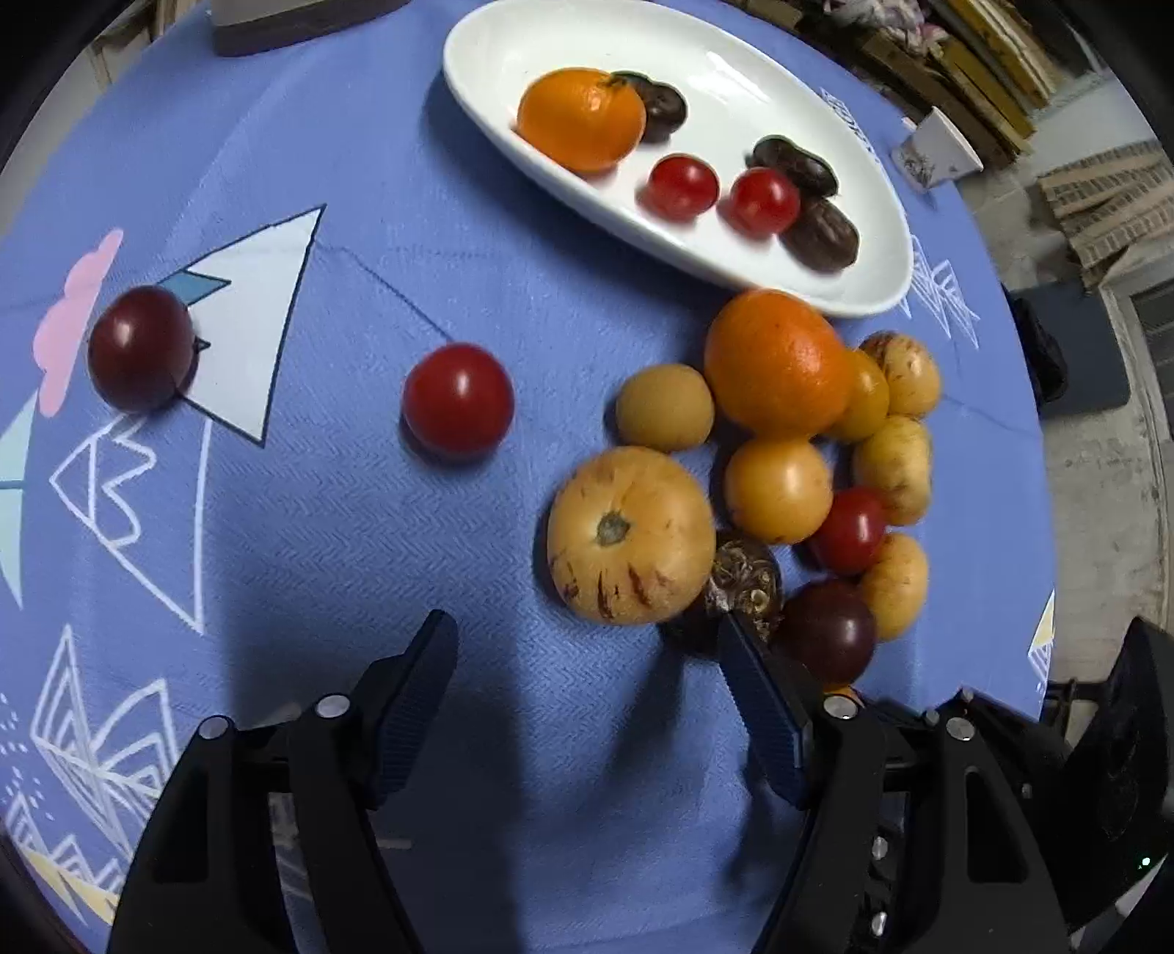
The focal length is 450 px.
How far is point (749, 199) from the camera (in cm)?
14.6
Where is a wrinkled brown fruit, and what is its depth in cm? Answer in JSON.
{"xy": [737, 587], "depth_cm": 12.7}
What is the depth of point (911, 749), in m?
0.065
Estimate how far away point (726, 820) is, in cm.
14.0
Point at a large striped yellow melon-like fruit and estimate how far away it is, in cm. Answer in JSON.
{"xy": [630, 533], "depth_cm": 11.0}
